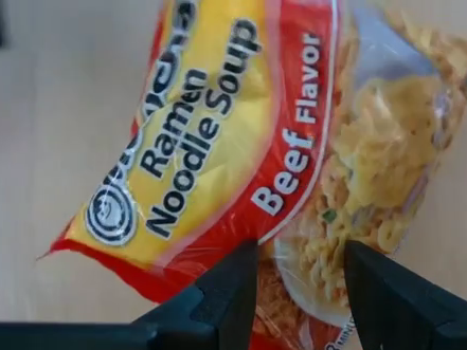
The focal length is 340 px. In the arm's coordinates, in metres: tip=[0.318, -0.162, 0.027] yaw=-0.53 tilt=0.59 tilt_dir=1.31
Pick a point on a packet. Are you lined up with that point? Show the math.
Packet: pixel (308, 93)
Spot straight below the gripper: (299, 253)
Gap right in the picture ≈ 0.006 m
Gap up in the picture ≈ 0.045 m
Picture right, in the arm's axes = (cos(yaw), sin(yaw)) = (cos(-0.53), sin(-0.53)) = (0.863, -0.506)
Picture up, in the arm's axes = (-sin(yaw), cos(yaw)) = (0.506, 0.863)
Move = gap right × picture right + gap up × picture up = 0.006 × (0.863, -0.506) + 0.045 × (0.506, 0.863) = (0.028, 0.036) m
Goal = tip + move = (0.318, -0.162) + (0.028, 0.036) = (0.346, -0.126) m
Length of the move = √(0.028² + 0.036²) = 0.046 m
Lined up (within 0.02 m)? 0.046 ≥ 0.02, so no
